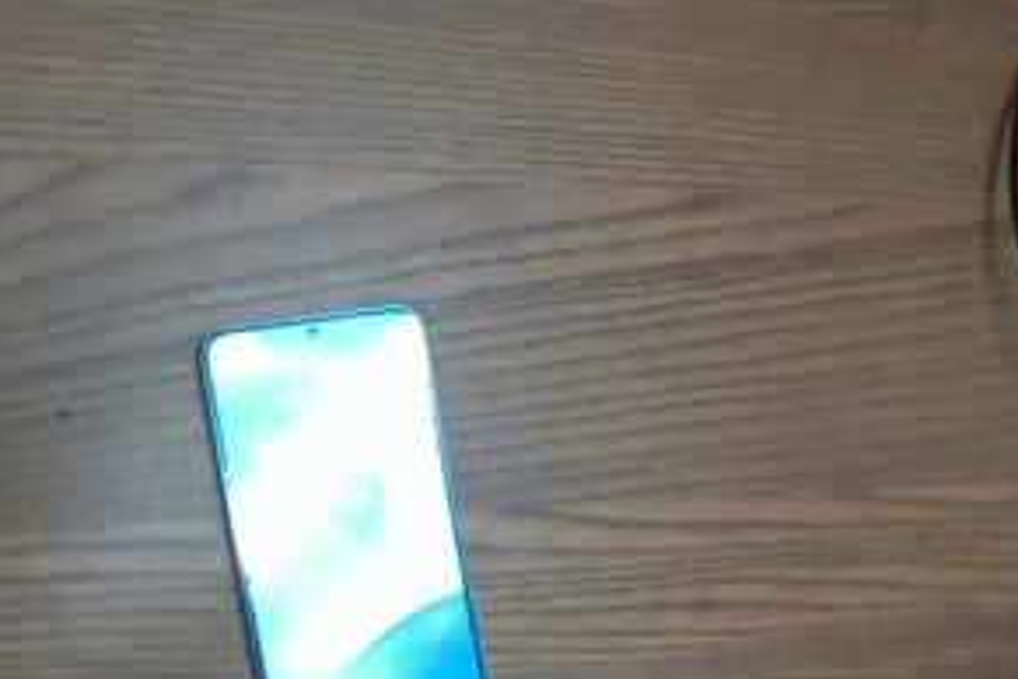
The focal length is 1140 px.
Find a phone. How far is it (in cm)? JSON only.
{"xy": [323, 383], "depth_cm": 38.1}
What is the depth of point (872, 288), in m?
0.471
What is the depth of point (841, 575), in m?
0.455
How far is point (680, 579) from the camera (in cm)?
43.1
